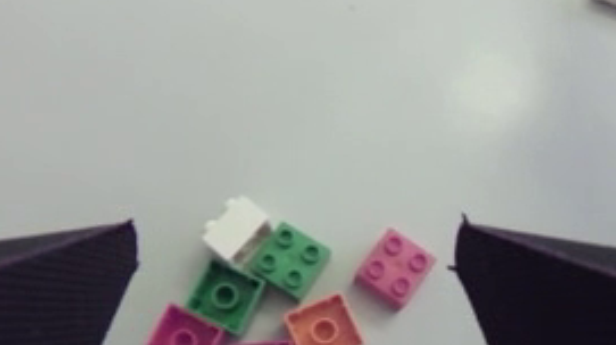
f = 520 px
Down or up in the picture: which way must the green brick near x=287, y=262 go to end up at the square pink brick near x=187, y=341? down
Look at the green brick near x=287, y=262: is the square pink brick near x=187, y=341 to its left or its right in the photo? left
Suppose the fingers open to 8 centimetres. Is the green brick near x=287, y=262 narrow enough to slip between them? yep
